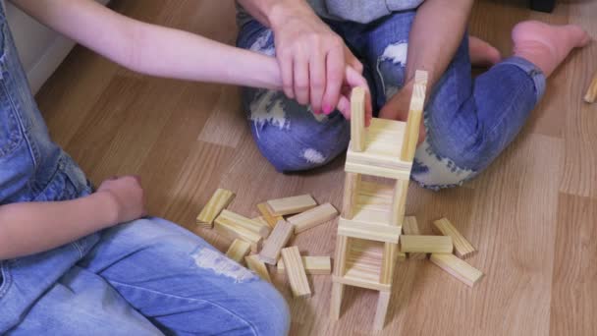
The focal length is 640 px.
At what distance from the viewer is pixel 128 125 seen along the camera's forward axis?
127 centimetres

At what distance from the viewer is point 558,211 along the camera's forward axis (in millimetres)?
1132

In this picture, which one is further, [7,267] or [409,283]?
[409,283]

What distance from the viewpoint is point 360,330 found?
96 cm

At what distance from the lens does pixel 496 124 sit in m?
1.12

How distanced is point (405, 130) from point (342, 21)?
0.50m

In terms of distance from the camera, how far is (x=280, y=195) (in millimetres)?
1148

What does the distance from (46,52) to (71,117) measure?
0.44ft

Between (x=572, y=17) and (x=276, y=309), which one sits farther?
(x=572, y=17)

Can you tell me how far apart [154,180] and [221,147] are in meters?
0.14

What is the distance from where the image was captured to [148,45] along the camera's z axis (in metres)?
0.86

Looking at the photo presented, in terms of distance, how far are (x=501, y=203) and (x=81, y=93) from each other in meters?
0.87

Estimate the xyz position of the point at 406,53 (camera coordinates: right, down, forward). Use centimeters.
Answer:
(19, -20, 111)

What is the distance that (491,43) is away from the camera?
4.83 feet

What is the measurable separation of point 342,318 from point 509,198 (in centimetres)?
40

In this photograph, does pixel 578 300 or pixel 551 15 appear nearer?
pixel 578 300

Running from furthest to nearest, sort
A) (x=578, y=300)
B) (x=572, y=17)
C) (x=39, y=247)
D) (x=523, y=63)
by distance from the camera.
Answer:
(x=572, y=17)
(x=523, y=63)
(x=578, y=300)
(x=39, y=247)

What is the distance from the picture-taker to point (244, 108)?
1.23 metres

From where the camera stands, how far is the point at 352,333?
0.95 metres

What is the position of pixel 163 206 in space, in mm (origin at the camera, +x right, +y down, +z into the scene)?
(-237, 68, 1125)

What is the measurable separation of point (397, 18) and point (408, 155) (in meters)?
0.49

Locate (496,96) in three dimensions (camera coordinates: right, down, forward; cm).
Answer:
(35, -13, 115)

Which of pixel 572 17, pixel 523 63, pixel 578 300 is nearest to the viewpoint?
pixel 578 300
